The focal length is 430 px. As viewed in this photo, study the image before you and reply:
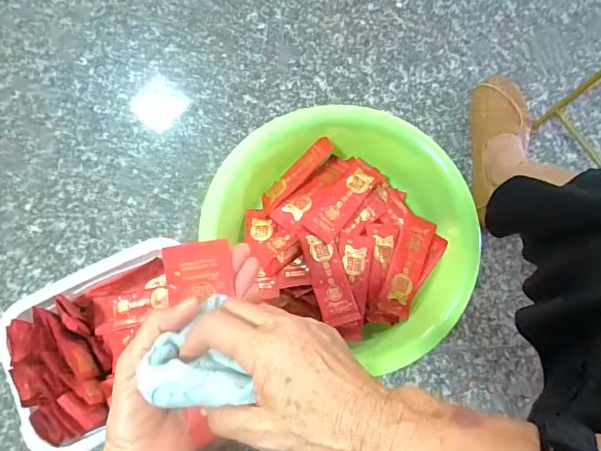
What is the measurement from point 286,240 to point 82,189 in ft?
1.09

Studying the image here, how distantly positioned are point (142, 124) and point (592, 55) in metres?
0.70

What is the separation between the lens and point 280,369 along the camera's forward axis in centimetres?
23.7

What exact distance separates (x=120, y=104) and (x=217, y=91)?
153 mm

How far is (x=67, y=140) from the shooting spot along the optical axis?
66.5 cm

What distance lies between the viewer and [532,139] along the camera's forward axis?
25.16 inches

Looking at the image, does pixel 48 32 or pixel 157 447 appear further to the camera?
pixel 48 32

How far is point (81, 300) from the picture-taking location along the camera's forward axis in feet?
1.79

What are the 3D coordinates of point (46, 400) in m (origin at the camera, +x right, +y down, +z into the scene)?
(-0.278, 0.192, 0.471)

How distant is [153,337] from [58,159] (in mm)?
501

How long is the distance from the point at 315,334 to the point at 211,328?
0.206 ft

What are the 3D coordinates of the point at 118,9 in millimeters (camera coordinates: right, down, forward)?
(-297, -352, 699)

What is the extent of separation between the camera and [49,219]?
64.1 cm

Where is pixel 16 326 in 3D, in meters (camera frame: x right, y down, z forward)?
(-0.327, 0.116, 0.494)

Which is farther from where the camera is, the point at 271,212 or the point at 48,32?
the point at 48,32

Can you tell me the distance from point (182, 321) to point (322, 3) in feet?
1.95

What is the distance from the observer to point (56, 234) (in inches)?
25.09

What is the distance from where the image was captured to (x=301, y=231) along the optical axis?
1.830 feet

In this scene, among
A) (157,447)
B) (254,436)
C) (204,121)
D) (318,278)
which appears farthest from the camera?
(204,121)

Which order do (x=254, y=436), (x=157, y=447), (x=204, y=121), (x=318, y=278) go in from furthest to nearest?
(x=204, y=121) > (x=318, y=278) > (x=157, y=447) > (x=254, y=436)

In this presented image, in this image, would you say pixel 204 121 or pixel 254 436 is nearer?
pixel 254 436

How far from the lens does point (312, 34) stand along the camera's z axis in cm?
68.5

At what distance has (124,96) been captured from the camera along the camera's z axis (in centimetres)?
67.7
